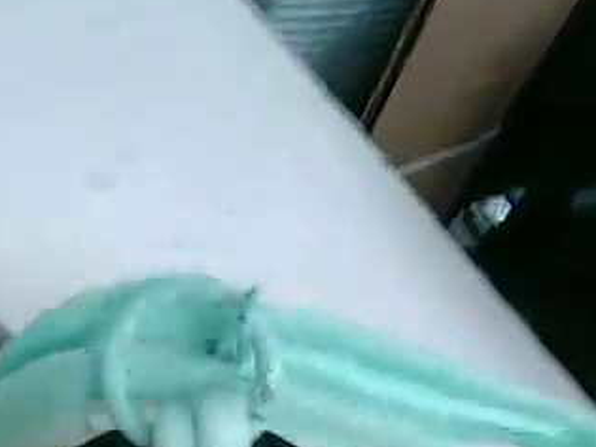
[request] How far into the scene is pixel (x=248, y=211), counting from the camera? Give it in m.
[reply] 0.49 m
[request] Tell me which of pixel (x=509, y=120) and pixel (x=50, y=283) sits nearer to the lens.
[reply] Pixel (x=50, y=283)
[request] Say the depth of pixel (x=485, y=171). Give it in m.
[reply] 1.58 m
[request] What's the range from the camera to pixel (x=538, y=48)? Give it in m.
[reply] 1.36 m
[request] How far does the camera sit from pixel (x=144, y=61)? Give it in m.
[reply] 0.54 m
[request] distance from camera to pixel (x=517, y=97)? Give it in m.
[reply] 1.44 m
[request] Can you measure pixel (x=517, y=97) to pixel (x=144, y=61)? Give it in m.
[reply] 1.01 m
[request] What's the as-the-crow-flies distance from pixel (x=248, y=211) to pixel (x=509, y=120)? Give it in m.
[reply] 1.07 m
